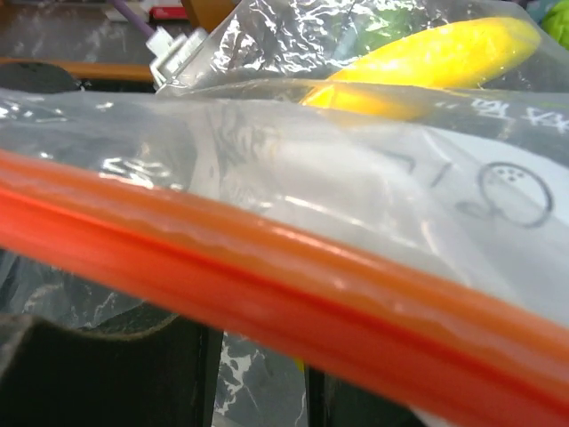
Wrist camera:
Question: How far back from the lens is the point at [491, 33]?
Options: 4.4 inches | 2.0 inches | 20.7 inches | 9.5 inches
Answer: 4.4 inches

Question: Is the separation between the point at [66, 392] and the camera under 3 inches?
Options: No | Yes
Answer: Yes

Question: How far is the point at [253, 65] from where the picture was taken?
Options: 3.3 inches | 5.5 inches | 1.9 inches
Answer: 5.5 inches

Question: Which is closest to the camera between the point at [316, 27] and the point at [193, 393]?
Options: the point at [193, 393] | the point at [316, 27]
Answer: the point at [193, 393]

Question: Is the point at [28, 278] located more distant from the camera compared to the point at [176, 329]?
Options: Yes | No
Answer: Yes

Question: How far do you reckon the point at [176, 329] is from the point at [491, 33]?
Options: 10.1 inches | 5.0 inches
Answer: 5.0 inches

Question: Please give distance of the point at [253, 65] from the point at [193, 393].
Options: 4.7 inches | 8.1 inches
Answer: 4.7 inches

